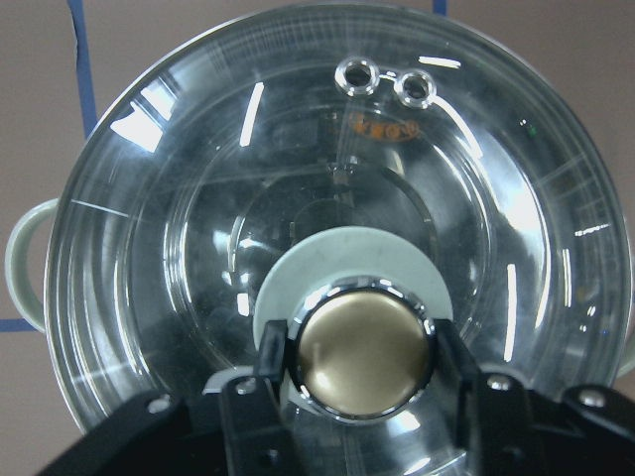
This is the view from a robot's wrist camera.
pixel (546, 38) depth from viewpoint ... 307 mm
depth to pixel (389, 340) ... 143 mm
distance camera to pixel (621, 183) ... 327 mm
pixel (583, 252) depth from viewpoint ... 216 mm
